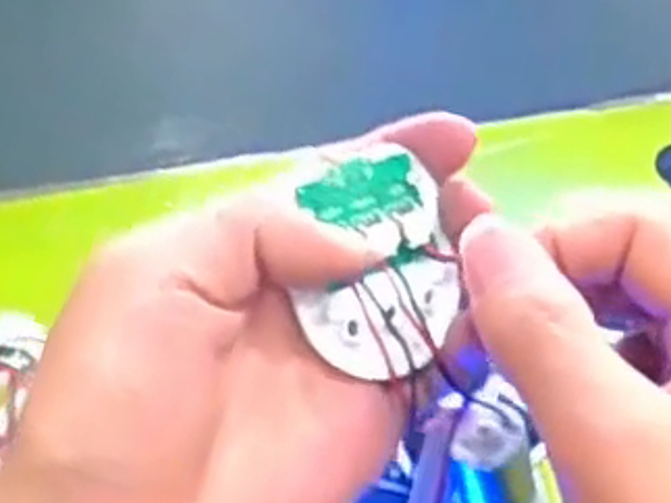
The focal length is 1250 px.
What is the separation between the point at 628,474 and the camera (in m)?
0.245

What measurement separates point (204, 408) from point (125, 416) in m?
0.021

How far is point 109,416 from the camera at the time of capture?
0.273 meters

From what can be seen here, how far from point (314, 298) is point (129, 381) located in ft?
0.193

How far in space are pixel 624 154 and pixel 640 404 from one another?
32.7cm

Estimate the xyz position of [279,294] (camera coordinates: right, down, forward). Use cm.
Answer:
(-1.4, 1.1, 31.2)

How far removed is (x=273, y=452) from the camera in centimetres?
30.6

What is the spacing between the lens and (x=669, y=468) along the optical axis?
245 mm

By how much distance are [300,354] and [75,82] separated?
20.18 inches

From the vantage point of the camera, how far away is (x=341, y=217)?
315 mm

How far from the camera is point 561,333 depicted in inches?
10.17

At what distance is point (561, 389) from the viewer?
25.3 centimetres

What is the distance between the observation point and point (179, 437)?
11.12 inches

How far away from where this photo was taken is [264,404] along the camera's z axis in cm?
30.8

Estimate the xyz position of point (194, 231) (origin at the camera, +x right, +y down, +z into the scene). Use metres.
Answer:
(-0.031, -0.004, 0.281)

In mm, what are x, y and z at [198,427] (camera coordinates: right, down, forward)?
(-31, 40, 286)

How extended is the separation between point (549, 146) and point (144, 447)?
1.091ft

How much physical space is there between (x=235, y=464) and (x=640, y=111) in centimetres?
34.9
